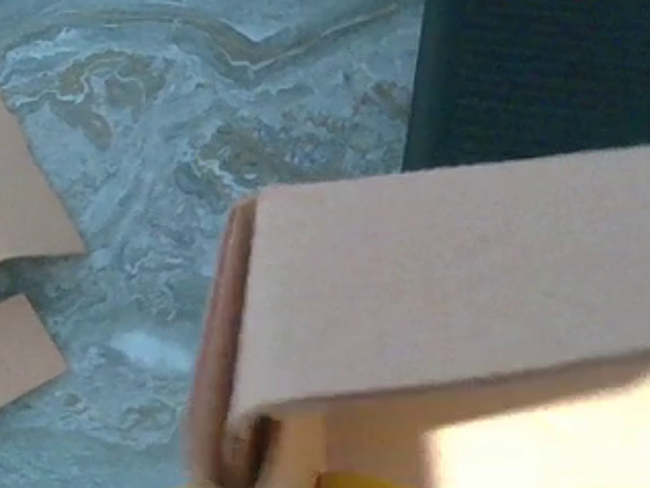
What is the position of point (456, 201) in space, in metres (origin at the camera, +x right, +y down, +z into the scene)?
(0.011, -0.004, 0.072)

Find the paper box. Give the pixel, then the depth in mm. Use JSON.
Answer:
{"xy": [589, 255], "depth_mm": 63}

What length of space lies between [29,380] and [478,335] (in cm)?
26.2

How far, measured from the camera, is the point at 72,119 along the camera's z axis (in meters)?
0.336

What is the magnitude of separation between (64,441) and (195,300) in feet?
0.226

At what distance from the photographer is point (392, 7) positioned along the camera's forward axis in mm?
345

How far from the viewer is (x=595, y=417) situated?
0.350 ft

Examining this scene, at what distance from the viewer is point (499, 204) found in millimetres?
71

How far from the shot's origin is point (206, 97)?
33.5 cm

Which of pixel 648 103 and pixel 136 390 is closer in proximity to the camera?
pixel 648 103

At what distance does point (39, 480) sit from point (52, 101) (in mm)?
159

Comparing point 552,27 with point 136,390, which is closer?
point 552,27

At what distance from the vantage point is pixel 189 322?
11.71 inches

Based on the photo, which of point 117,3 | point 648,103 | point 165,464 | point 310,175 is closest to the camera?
point 648,103

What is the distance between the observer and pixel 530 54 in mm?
254

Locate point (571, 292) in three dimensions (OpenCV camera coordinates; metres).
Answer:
(0.018, 0.003, 0.060)

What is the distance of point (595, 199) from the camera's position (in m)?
0.070

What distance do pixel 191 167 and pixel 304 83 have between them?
0.193ft
